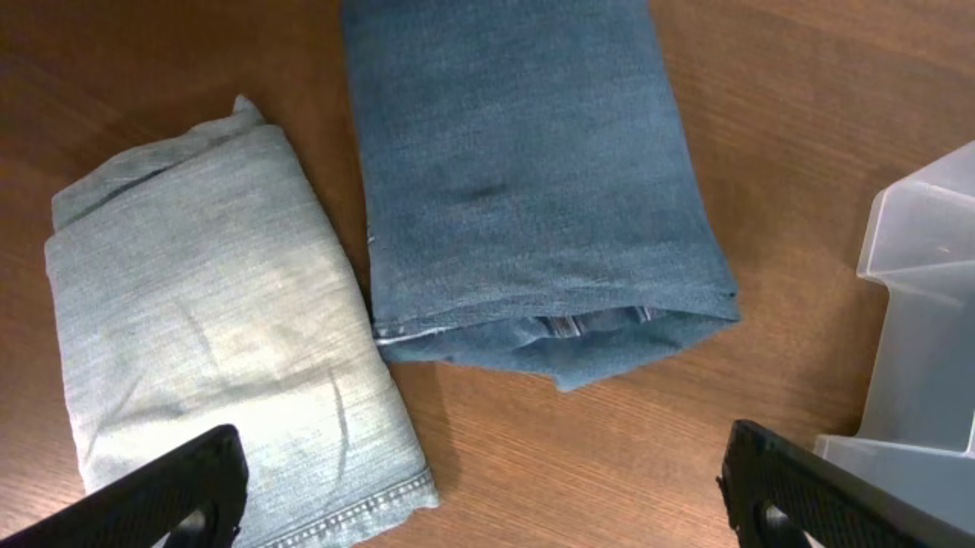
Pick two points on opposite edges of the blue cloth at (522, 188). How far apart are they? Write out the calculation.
Physical size ≈ 18.2 cm
Endpoints: (367, 203), (691, 172)
Apparent size = √((691 − 367)² + (203 − 172)²) = 325 px
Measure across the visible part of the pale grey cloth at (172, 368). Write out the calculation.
Physical size ≈ 16.4 cm
Endpoints: (68, 409), (359, 296)
Apparent size = √((359 − 68)² + (409 − 296)²) = 312 px
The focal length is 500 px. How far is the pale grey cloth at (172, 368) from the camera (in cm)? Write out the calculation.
Distance = focal length × physical size / apparent size = 500 × 16.4 / 312 = 26.3 cm
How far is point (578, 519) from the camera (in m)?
0.29
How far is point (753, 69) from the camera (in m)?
0.34
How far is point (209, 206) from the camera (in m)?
0.27
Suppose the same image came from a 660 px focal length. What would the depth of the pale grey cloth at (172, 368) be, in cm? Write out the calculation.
Distance = focal length × physical size / apparent size = 660 × 16.4 / 312 = 34.7 cm
